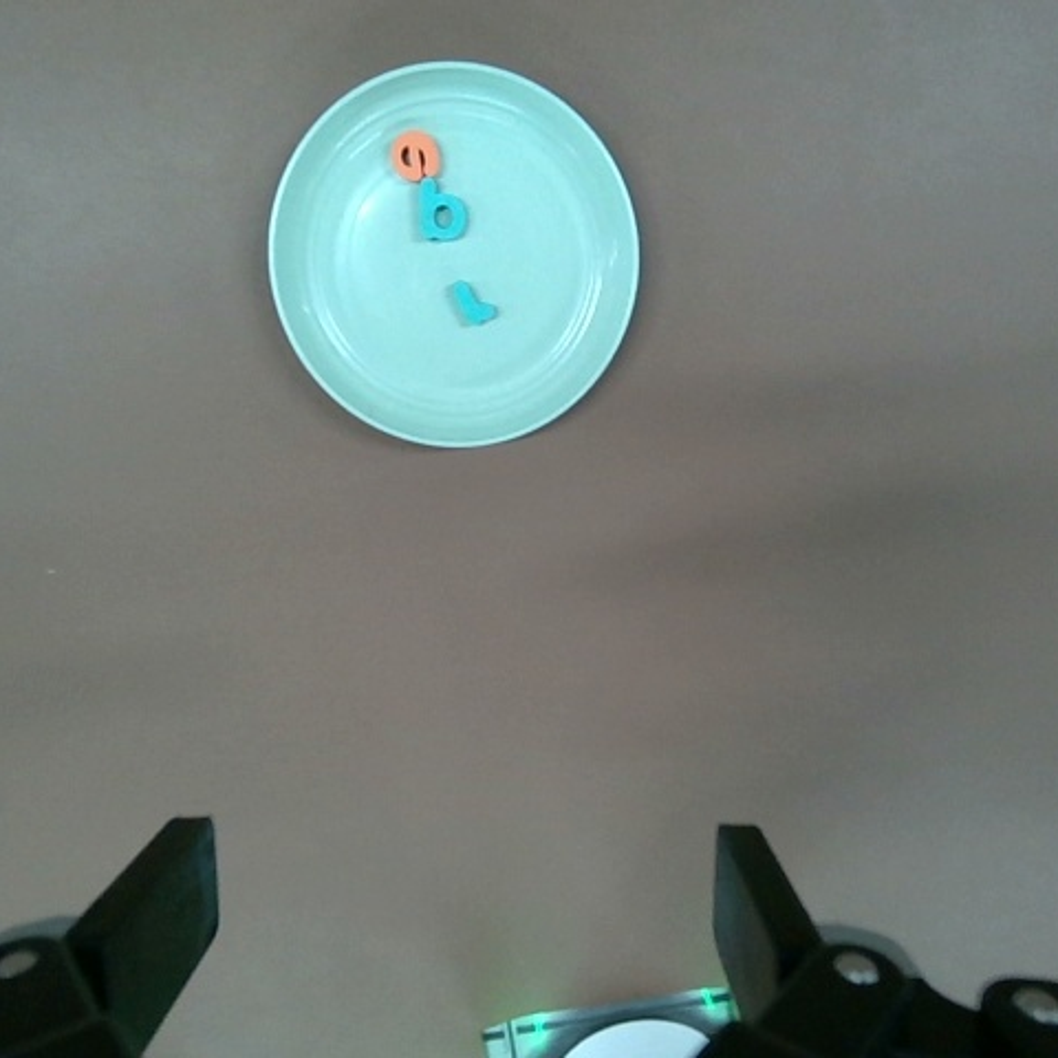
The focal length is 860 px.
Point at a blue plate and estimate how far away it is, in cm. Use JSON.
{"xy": [375, 318], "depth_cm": 48.3}
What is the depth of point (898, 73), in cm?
46.9
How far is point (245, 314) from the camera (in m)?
0.48
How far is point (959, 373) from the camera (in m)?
0.52
